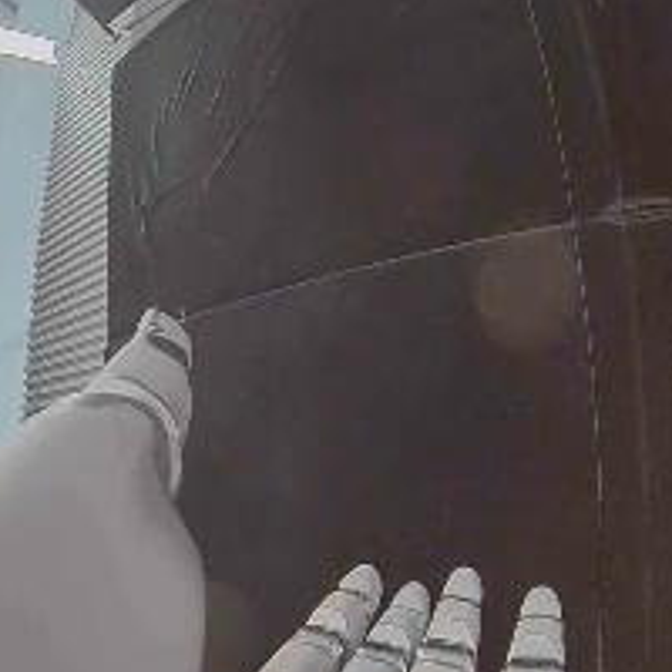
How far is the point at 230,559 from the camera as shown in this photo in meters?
0.75

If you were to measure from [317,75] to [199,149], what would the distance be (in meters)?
0.29

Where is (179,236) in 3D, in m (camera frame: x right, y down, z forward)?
(-0.322, -0.175, 0.930)

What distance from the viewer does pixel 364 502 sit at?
2.176ft

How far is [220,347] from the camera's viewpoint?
0.83 meters

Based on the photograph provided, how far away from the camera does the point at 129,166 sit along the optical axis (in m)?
1.06

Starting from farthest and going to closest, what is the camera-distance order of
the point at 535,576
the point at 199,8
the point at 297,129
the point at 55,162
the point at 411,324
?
the point at 55,162
the point at 199,8
the point at 297,129
the point at 411,324
the point at 535,576

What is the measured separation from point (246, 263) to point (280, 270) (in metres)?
0.08

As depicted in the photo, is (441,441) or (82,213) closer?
(441,441)

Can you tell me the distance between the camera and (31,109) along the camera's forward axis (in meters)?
1.39

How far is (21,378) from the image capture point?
1188 millimetres

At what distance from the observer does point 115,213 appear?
3.484 feet

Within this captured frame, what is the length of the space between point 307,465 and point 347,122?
0.47 m

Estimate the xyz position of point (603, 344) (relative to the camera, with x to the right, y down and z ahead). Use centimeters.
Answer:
(34.6, -0.5, 55.7)

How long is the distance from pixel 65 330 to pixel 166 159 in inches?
18.98

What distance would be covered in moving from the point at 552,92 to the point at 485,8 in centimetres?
16.5

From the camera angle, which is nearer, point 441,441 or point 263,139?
point 441,441

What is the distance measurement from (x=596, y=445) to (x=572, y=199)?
0.26m

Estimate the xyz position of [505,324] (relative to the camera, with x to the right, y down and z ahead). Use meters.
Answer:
(0.231, -0.018, 0.618)

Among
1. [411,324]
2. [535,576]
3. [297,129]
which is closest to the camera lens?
[535,576]

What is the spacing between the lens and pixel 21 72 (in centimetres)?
145.8

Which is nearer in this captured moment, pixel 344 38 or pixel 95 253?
pixel 344 38

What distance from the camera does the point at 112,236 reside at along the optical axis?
41.43 inches
